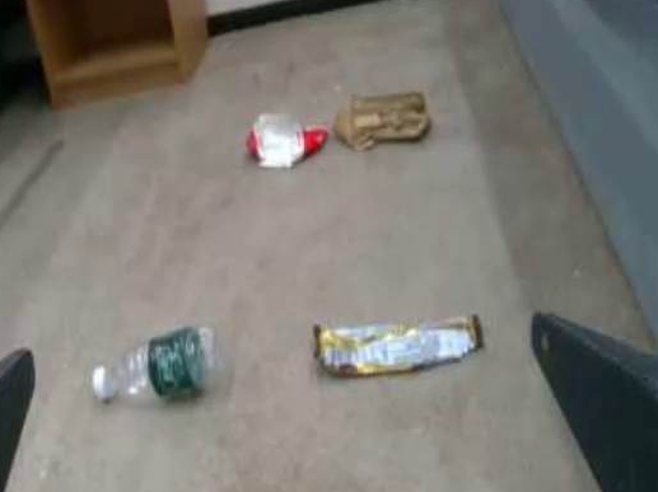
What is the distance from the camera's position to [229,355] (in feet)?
2.731

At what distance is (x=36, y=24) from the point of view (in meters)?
1.582

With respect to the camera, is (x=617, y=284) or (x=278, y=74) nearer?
(x=617, y=284)

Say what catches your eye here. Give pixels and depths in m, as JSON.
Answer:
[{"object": "wrapper", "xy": [397, 343], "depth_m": 0.795}, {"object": "bottle", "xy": [158, 366], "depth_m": 0.749}]

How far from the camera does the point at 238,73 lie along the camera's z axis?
5.410 ft

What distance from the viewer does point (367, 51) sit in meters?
1.592

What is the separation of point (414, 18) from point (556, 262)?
37.79 inches

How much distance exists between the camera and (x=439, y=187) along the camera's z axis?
1.074 m

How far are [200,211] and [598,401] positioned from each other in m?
1.058

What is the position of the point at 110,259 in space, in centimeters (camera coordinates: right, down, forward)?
(-38.3, 1.8, 105.8)

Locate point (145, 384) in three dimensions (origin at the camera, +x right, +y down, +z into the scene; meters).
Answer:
(-0.243, 0.138, 0.805)

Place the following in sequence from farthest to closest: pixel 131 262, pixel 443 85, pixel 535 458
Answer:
1. pixel 443 85
2. pixel 131 262
3. pixel 535 458

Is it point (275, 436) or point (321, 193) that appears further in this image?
point (321, 193)

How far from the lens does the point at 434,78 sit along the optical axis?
140.7 centimetres

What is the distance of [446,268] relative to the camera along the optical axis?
2.986 feet

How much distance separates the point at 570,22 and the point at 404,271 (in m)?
0.332

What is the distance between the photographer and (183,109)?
151.9 cm

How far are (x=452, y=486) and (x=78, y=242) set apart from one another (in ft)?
2.555
